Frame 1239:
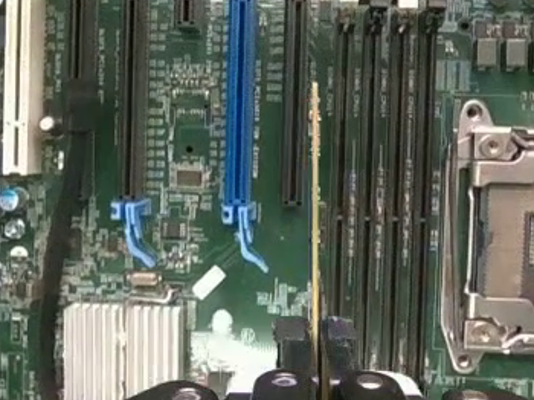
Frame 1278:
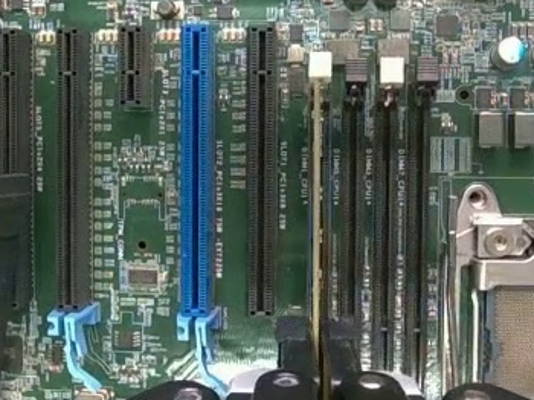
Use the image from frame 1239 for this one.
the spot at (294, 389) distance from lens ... 4.3 inches
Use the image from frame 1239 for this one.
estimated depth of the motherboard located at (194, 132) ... 9.1 inches
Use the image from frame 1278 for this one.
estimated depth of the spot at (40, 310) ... 8.1 inches
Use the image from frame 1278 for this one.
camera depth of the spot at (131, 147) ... 7.8 inches
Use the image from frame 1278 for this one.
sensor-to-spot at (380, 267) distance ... 7.5 inches
